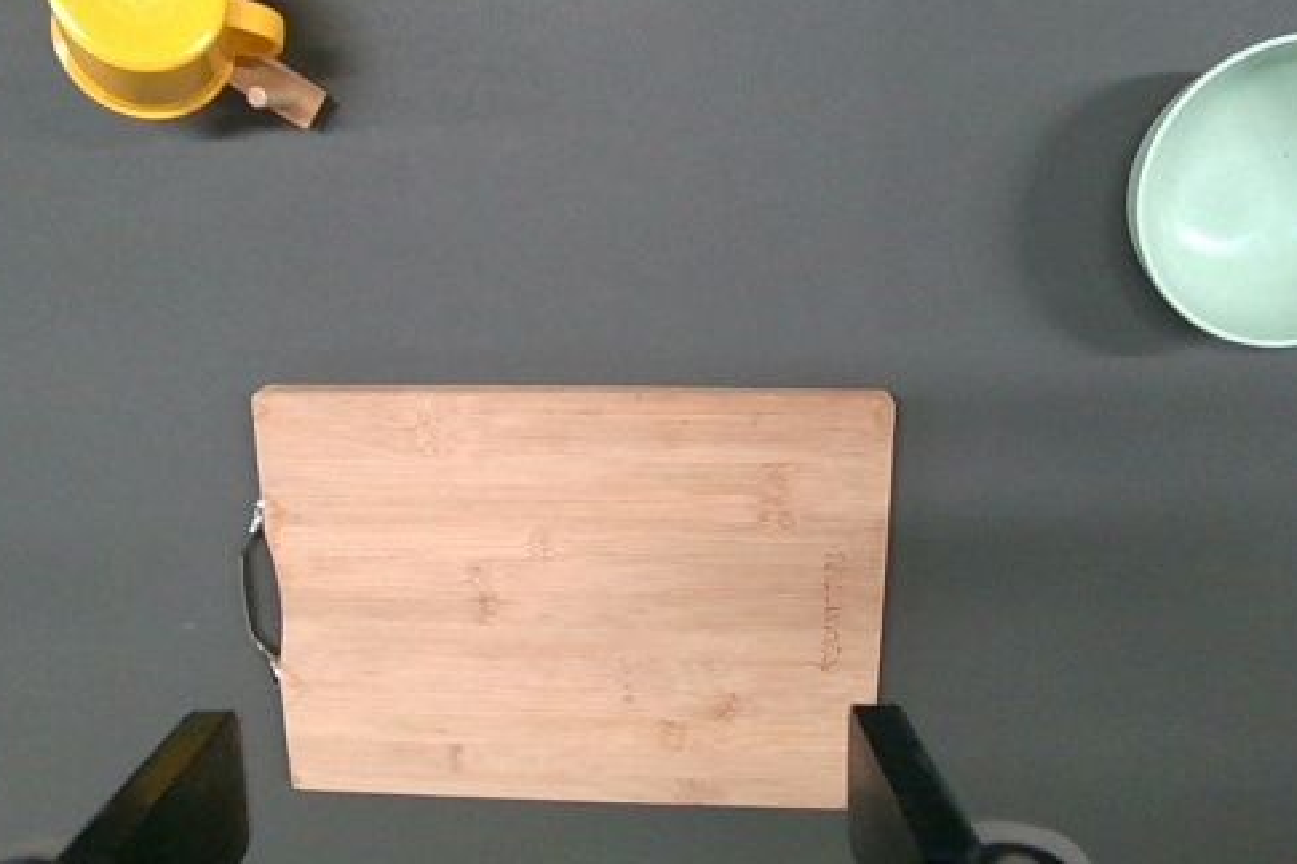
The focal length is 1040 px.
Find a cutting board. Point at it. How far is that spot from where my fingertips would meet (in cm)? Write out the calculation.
Where the fingertips would meet: at (549, 774), depth ≈ 16.4 cm
Cutting board: at (557, 592), depth ≈ 55.4 cm
Ahead = object depth - fingertip depth = 55.4 - 16.4 = 39.0 cm
Right of the fingertips ≈ -2.0 cm
Down from the fingertips ≈ 5.0 cm
Distance = sqrt(ahead^2 + right^2 + down^2) = sqrt(39.0^2 + (-2.0)^2 + 5.0^2) = 39.4 cm
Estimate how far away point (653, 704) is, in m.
0.567
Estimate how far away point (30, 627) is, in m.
0.595
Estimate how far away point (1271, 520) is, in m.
0.534
